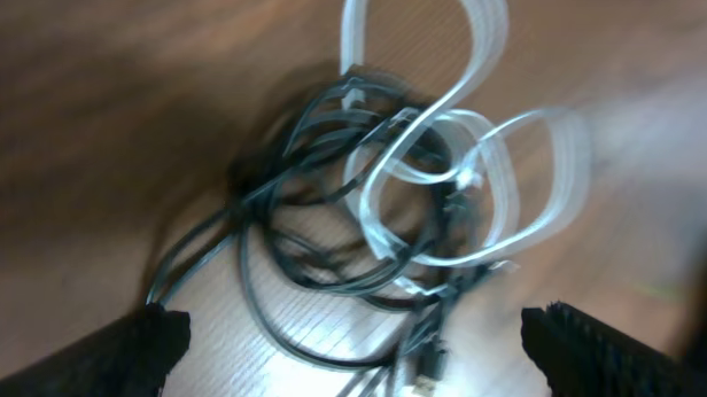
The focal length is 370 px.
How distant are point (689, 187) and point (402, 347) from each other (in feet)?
0.980

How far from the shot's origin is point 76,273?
16.6 cm

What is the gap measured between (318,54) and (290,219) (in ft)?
0.309

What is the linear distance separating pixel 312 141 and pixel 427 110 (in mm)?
77

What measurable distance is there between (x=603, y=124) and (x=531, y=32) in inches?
3.65

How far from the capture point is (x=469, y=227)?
0.780 feet

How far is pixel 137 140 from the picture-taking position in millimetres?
177

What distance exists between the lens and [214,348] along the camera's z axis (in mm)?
183

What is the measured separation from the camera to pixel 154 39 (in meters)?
0.182

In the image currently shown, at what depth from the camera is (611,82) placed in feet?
0.955

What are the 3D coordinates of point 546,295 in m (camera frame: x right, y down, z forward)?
(0.135, 0.067, 0.257)

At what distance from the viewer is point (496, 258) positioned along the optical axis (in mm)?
243

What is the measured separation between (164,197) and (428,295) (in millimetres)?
155

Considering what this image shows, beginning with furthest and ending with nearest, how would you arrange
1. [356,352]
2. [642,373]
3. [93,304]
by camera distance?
[356,352], [93,304], [642,373]

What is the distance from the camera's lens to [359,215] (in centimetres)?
21.3

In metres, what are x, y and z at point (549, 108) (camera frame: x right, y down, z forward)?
(0.142, -0.066, 0.267)

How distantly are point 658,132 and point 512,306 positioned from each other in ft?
0.682

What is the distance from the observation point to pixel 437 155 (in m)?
0.233

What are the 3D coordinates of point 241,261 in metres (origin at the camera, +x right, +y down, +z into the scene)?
(-0.057, 0.032, 0.190)

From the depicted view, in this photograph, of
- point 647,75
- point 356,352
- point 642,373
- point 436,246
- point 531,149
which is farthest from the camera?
point 647,75

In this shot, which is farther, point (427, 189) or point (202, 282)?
point (427, 189)

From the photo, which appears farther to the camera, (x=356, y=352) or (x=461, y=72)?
(x=461, y=72)

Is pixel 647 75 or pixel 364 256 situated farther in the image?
pixel 647 75
